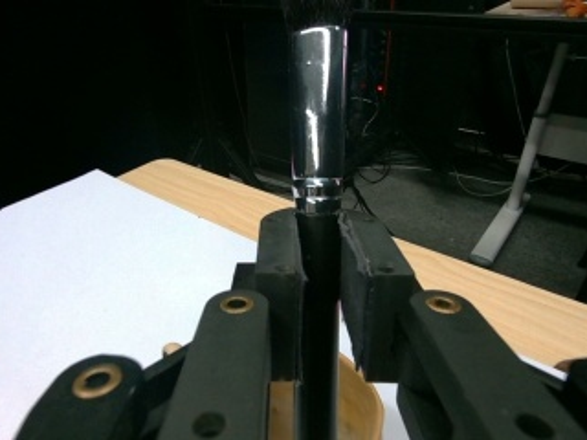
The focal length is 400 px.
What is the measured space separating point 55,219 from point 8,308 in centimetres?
13.3

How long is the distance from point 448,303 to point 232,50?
1444mm

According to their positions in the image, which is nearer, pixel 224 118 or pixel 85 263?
pixel 85 263

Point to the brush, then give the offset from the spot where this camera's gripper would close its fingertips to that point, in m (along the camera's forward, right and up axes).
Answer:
[320, 118], offset (-0.027, 0.000, 0.028)

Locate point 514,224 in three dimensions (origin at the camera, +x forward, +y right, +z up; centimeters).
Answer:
(145.9, 80.0, -1.6)

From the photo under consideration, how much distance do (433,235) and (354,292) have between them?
148.9 centimetres

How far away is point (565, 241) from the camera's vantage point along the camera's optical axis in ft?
4.59

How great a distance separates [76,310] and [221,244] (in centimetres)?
13.1

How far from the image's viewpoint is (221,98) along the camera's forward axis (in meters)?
1.40

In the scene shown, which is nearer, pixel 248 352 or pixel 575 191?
pixel 248 352

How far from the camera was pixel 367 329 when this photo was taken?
0.242ft

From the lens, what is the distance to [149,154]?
1.24 meters

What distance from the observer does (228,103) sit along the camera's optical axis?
56.63 inches

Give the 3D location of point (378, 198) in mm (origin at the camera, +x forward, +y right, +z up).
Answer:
(1705, 361, 90)

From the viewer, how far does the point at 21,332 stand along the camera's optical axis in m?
0.29

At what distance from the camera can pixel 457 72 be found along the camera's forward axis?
171.3 centimetres

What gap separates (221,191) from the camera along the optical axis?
49.1cm

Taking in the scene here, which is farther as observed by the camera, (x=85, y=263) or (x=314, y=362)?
(x=85, y=263)
